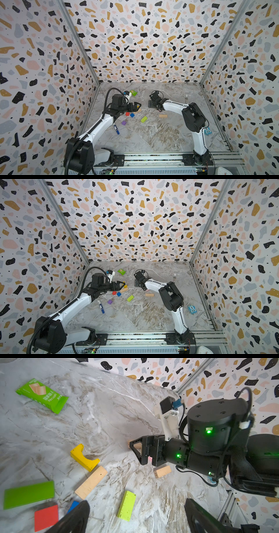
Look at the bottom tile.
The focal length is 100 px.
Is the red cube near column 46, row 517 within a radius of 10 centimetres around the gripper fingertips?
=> no
